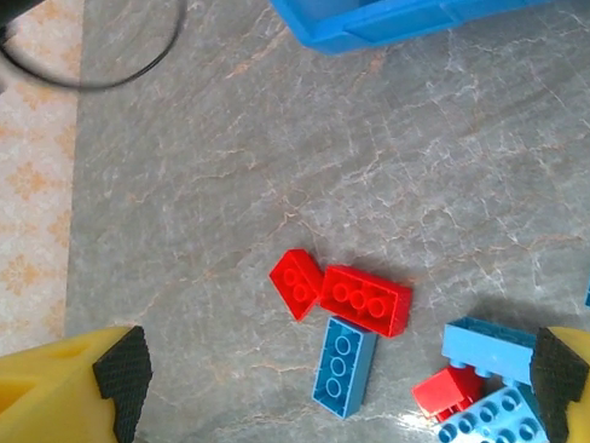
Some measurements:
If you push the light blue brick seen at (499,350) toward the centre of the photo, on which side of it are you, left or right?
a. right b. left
a. right
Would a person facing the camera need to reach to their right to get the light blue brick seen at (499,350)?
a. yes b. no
b. no
